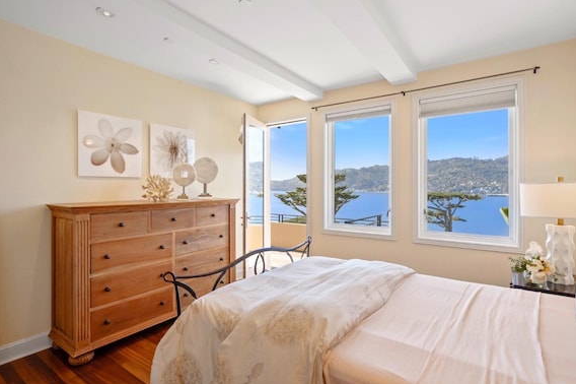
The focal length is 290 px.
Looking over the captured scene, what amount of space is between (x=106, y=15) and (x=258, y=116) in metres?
2.65

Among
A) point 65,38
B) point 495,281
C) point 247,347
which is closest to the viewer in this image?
point 247,347

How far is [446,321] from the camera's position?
1.44 meters

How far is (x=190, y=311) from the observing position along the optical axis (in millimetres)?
1536

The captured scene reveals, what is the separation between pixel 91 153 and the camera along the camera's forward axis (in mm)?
2649

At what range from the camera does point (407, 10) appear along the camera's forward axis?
87.7 inches

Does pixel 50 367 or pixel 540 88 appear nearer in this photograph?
pixel 50 367

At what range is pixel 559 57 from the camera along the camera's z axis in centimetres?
272

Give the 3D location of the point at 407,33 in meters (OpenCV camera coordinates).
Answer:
(1.01, -1.36, 2.54)

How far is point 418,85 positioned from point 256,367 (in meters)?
3.29

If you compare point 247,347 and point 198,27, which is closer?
point 247,347

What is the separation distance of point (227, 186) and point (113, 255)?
6.57 feet

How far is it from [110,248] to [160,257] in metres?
0.46

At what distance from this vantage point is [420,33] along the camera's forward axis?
2.55 m

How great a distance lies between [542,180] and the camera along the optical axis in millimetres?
2791

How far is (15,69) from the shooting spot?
2.18 meters

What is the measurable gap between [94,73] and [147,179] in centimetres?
111

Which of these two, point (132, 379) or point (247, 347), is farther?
point (132, 379)

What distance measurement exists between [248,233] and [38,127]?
2.63 m

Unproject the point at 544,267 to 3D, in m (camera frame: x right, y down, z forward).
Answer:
(1.87, 0.55, 2.23)

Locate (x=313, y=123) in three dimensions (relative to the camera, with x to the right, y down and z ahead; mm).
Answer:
(349, -957, 4082)

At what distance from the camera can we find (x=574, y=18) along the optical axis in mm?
2372

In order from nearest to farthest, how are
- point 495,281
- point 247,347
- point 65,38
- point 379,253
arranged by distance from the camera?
point 247,347
point 65,38
point 495,281
point 379,253
